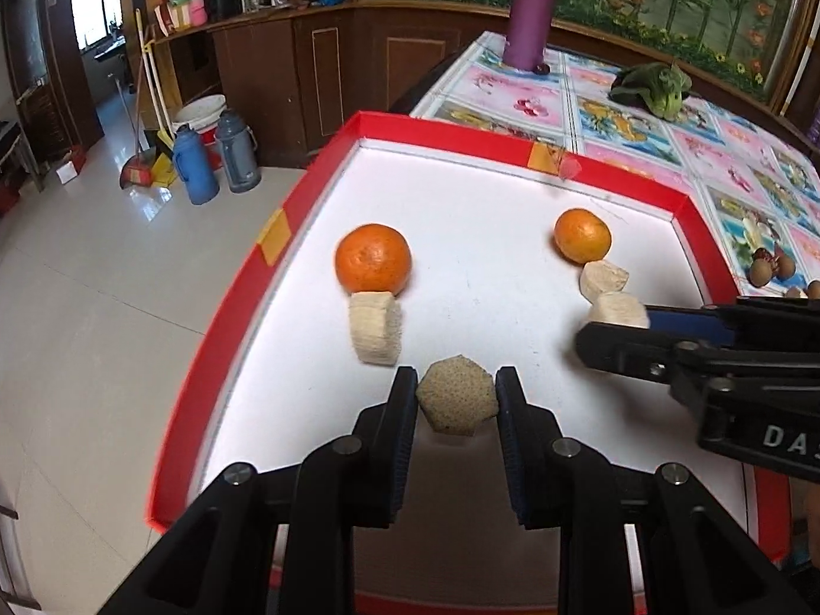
Prompt: A shout from the camera bounces off each object. Which of the smaller-looking orange near (x=580, y=235) or the rounder beige chunk near (x=456, y=392) sends its echo back slower?
Response: the smaller-looking orange

Prompt: Which direction, left or right, would the smaller-looking orange near (x=580, y=235) need to go to end up on the other side of the beige fruit chunk near (x=373, y=312) as seen by the camera?
Response: left

Prompt: Moving straight from the camera at a steady speed, which of the smaller-looking orange near (x=580, y=235) or the rounder beige chunk near (x=456, y=392) would be reached sooner?
Response: the rounder beige chunk

Prompt: With y growing downward, would a filter keeping objects whose y is greater than the y of the purple flask near (x=531, y=35) keep the smaller-looking orange near (x=580, y=235)?
Response: yes

